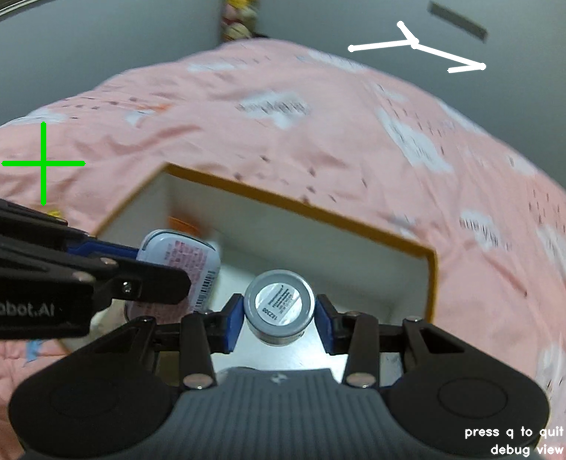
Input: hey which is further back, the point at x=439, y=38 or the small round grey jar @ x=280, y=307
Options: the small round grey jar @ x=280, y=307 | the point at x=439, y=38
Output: the point at x=439, y=38
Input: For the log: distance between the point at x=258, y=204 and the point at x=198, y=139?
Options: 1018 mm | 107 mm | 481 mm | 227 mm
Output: 227 mm
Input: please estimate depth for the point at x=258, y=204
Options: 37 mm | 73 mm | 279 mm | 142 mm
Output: 279 mm
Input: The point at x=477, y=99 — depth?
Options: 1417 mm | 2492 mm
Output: 1417 mm
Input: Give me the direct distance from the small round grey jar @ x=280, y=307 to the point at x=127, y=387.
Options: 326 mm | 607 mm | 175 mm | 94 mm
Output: 94 mm
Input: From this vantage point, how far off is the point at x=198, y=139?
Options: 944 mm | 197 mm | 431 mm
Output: 431 mm
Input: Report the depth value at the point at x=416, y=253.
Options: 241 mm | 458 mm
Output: 241 mm
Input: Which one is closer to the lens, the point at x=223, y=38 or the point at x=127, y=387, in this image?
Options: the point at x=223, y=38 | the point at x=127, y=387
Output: the point at x=127, y=387
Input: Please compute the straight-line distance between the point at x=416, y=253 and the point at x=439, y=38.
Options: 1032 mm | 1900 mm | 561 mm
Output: 1900 mm
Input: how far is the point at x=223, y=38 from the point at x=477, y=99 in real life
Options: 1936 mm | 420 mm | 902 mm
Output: 1936 mm
